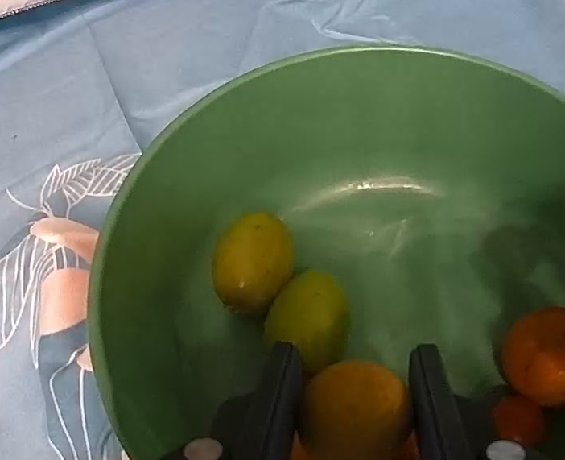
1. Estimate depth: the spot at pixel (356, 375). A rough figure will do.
0.10 m
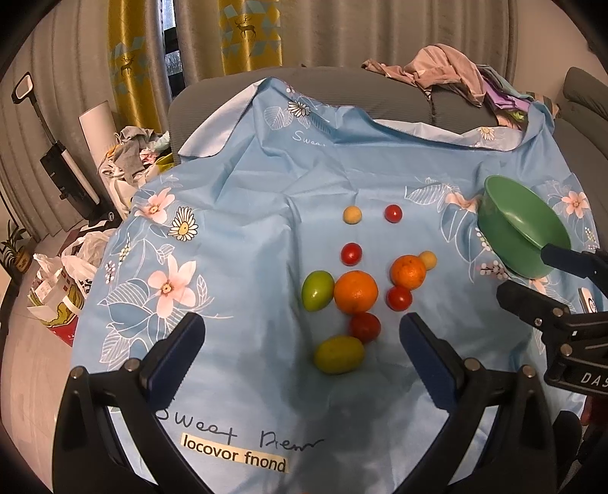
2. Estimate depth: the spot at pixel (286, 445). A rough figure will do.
0.13 m
